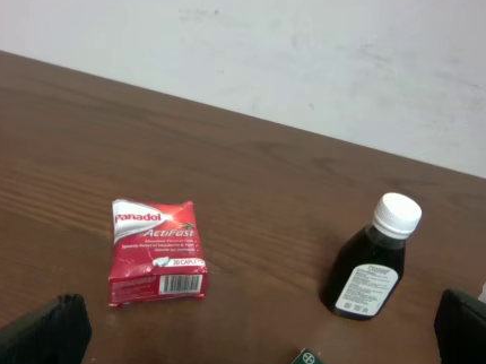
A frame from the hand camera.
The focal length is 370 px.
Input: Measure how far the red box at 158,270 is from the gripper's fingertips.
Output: 185 mm
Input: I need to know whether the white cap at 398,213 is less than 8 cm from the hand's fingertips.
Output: No
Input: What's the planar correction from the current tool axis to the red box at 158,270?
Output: 68 mm left; 103 mm down
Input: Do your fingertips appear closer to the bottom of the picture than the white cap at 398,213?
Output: Yes
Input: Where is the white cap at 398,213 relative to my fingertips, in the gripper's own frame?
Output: 101 mm right; 60 mm down; 148 mm forward
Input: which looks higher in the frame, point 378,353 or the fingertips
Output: The fingertips
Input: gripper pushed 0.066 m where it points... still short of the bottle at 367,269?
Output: Yes
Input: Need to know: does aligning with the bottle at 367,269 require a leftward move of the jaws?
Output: No
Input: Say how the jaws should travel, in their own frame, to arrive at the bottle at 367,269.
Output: 86 mm right; 110 mm down; 148 mm forward
